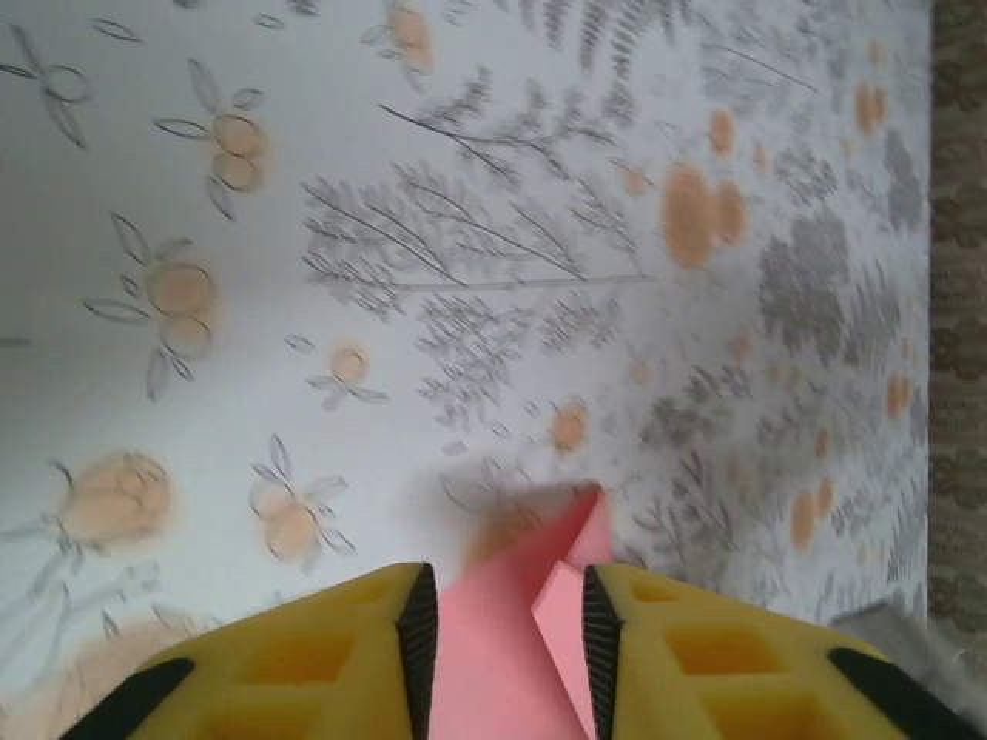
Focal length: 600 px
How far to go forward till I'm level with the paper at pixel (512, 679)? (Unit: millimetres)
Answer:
62
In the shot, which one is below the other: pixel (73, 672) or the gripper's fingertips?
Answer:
pixel (73, 672)
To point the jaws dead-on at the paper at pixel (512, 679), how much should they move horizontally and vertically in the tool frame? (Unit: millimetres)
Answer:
right by 3, down by 104
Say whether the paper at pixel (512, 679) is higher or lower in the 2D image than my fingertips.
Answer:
lower
